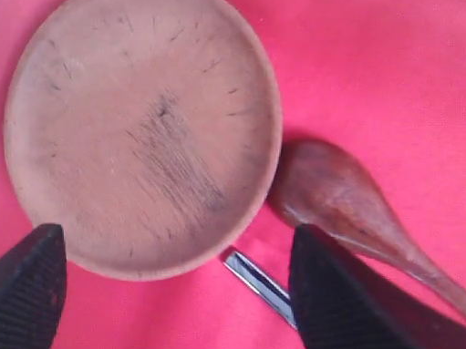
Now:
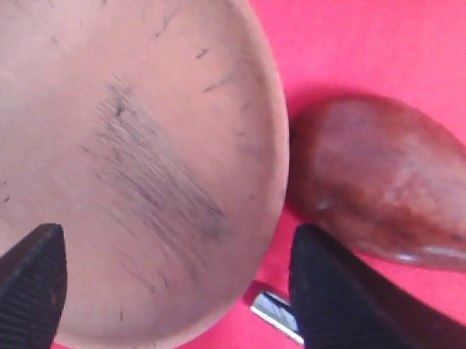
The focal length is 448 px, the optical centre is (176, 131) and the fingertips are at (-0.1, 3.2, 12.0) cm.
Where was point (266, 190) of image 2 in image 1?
[256, 185]
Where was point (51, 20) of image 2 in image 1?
[128, 39]
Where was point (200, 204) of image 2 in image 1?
[207, 187]
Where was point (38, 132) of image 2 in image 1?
[94, 113]
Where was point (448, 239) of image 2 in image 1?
[358, 231]
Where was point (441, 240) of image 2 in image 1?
[354, 231]
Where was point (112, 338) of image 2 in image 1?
[122, 266]
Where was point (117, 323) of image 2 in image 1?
[127, 258]
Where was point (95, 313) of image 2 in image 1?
[110, 248]
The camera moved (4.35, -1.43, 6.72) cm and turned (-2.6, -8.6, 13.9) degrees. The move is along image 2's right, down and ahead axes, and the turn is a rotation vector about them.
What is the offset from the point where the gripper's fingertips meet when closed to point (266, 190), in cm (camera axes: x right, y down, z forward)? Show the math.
In image 1: (256, 185)
Lens distortion: small
With the camera's turn undone = (256, 185) rotated by (2.6, 8.6, -13.9) degrees = (336, 137)
Parallax in x = 336 − 266 = 70 px
Pixels from centre = 336 − 176 = 160 px
Depth = (focal length × move right − pixels from centre × move ahead) / parallax = (448 × 4.35 − 160 × 6.72) / 70 = (1948.8 − 1075.2) / 70 = 873.6 / 70 = 12.5 cm
Right of the camera = (x − centre x) × depth / focal length = (266 − 176) × 12.5 / 448 = 2.5 cm
Down from the camera = (y − centre y) × depth / focal length = (190 − 131) × 12.5 / 448 = 1.6 cm
Offset = (right, down, depth) − fingertips = (2.5, 1.6, 12.5) − (-0.1, 3.2, 12.0) = (2.6, -1.6, 0.5) cm
Is that point where the fingertips would close? maybe
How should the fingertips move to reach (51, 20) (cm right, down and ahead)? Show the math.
In image 1: (128, 39)
Lens distortion: small
With the camera's turn undone = (128, 39) rotated by (2.6, 8.6, -13.9) degrees = (171, 25)
Parallax in x = 171 − 51 = 120 px
Pixels from centre = 171 − 176 = -5 px
Depth = (focal length × move right − pixels from centre × move ahead) / parallax = (448 × 4.35 − (-5) × 6.72) / 120 = (1948.8 − (-33.6)) / 120 = 1982.4 / 120 = 16.5 cm
Right of the camera = (x − centre x) × depth / focal length = (51 − 176) × 16.5 / 448 = -4.6 cm
Down from the camera = (y − centre y) × depth / focal length = (20 − 131) × 16.5 / 448 = -4.1 cm
Offset = (right, down, depth) − fingertips = (-4.6, -4.1, 16.5) − (-0.1, 3.2, 12.0) = (-4.5, -7.3, 4.5) cm
Is that point where the fingertips would close? no
